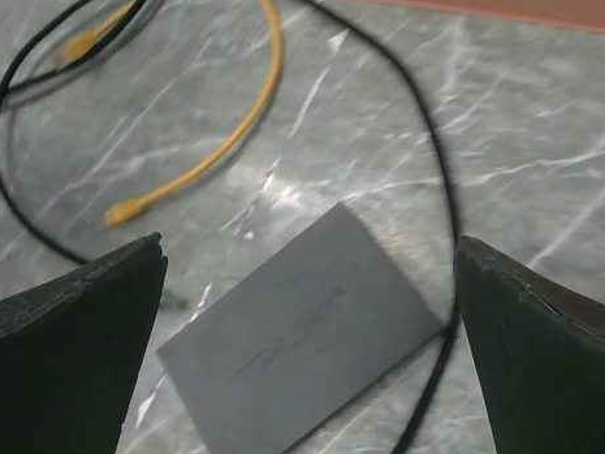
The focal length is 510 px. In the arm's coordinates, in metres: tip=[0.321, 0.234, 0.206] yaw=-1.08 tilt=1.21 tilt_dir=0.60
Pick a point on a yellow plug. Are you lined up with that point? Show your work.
Yellow plug: pixel (128, 208)
Where the gripper would land if lowered straight down: (400, 303)
Gap right in the picture ≈ -0.206 m
Gap up in the picture ≈ 0.076 m
Picture right, in the arm's axes = (cos(yaw), sin(yaw)) = (cos(-1.08), sin(-1.08)) = (0.471, -0.882)
Picture up, in the arm's axes = (-sin(yaw), cos(yaw)) = (0.882, 0.471)
Move = gap right × picture right + gap up × picture up = -0.206 × (0.471, -0.882) + 0.076 × (0.882, 0.471) = (-0.030, 0.217) m
Goal = tip + move = (0.321, 0.234) + (-0.030, 0.217) = (0.291, 0.451) m
Distance to move = √((-0.030)² + 0.217²) = 0.219 m
Lined up (within 0.02 m)? 0.219 ≥ 0.02, so no
